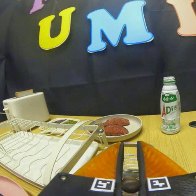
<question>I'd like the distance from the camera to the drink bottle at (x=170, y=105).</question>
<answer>33.4 centimetres</answer>
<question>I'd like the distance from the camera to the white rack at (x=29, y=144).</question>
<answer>39.3 centimetres</answer>
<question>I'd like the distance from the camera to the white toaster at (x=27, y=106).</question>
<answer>56.7 centimetres</answer>
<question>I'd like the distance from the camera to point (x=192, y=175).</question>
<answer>5.7 centimetres</answer>
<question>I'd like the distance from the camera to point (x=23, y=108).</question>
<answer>54.2 centimetres</answer>
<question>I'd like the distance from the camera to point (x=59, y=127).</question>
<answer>38.8 centimetres</answer>
